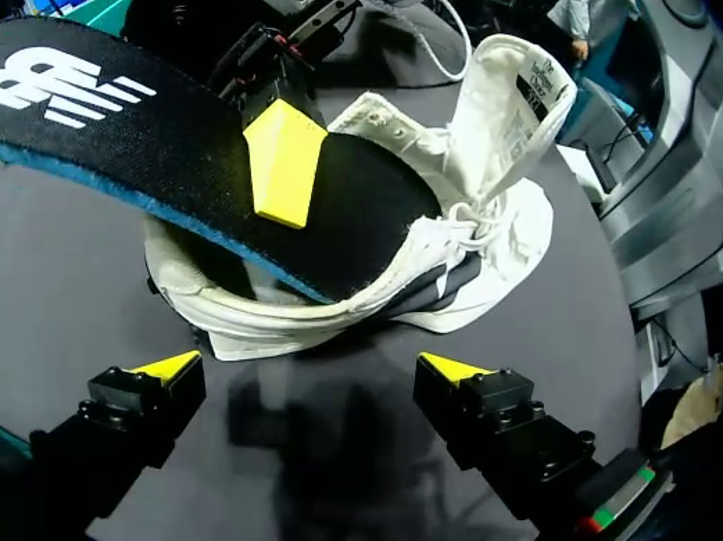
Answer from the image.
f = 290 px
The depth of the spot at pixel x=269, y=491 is 0.146 m.
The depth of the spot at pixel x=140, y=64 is 0.052 m.
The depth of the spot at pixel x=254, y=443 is 0.158 m.
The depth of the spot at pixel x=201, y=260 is 0.105 m.
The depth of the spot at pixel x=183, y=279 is 0.102 m.
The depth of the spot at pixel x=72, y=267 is 0.168 m.
